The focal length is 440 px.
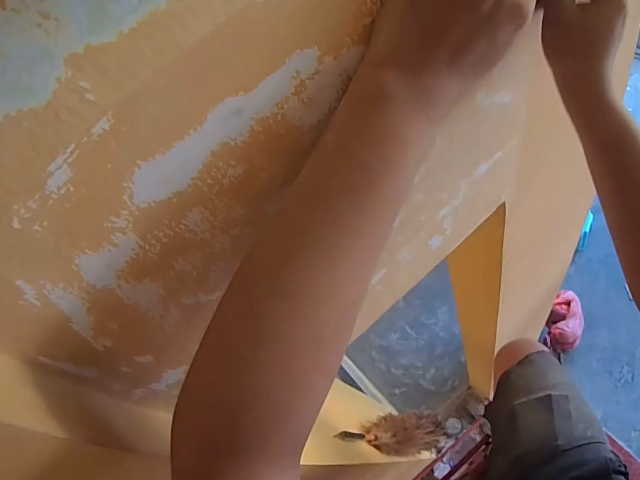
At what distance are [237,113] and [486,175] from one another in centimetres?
29.9

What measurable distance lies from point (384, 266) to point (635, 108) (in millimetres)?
3729

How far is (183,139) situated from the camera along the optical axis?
21.1 centimetres

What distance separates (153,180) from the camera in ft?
0.706

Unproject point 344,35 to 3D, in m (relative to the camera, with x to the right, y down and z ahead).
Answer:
(0.011, -0.113, 0.224)

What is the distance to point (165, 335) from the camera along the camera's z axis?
29.4 centimetres

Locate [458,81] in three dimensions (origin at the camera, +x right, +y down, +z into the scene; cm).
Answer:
(7.7, -9.0, 22.7)

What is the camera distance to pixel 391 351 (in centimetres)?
264.9

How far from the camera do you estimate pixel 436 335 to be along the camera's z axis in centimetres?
259.5

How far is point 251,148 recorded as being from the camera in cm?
24.0

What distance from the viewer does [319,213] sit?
0.740 ft

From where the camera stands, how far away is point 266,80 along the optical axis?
0.217m

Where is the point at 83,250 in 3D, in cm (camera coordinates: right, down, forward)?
(-13.0, 0.8, 21.5)

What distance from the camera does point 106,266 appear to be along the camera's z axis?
229mm
